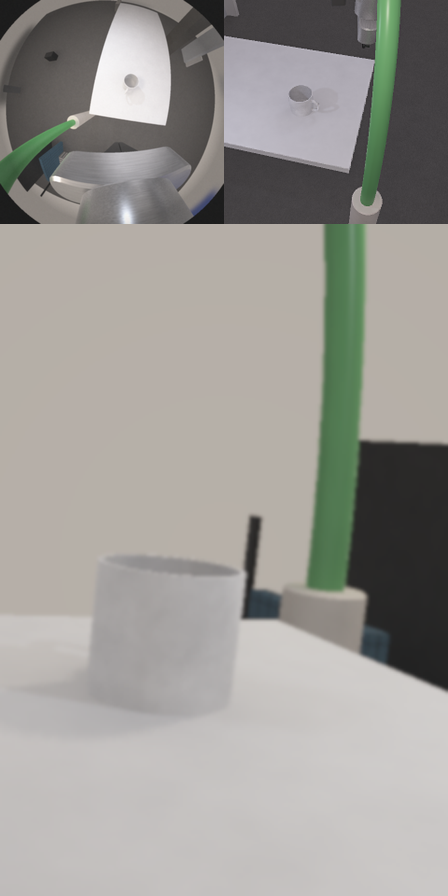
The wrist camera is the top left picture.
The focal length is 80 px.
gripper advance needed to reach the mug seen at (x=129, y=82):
38 cm.
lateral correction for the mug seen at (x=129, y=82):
Right.
